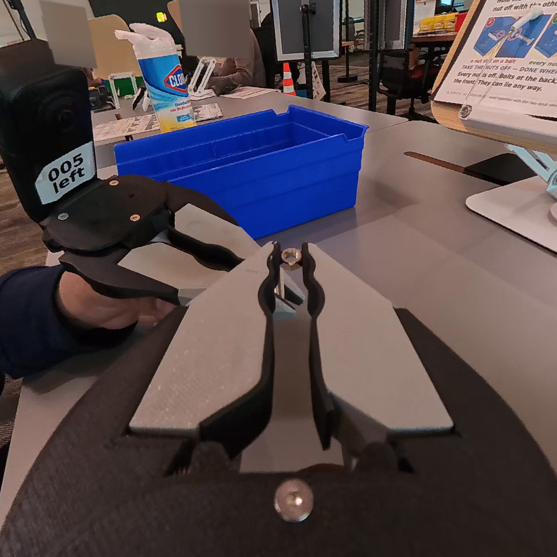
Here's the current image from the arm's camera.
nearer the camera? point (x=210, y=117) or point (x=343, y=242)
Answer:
Point (x=343, y=242) is closest.
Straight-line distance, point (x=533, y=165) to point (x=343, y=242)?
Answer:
I get 23.1 cm.
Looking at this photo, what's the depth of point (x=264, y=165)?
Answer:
Depth: 34.6 cm.
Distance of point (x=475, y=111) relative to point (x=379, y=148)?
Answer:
That's roughly 33.4 cm.
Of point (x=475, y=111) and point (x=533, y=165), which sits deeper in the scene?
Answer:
I think point (x=533, y=165).
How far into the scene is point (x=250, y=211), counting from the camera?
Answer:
Maybe 37.8 cm.
